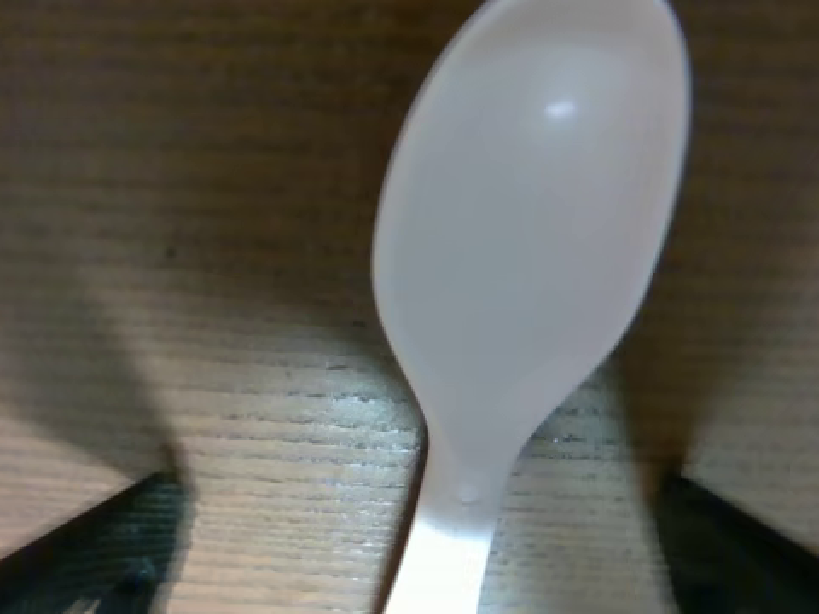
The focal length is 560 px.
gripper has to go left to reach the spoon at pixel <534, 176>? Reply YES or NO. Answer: NO.
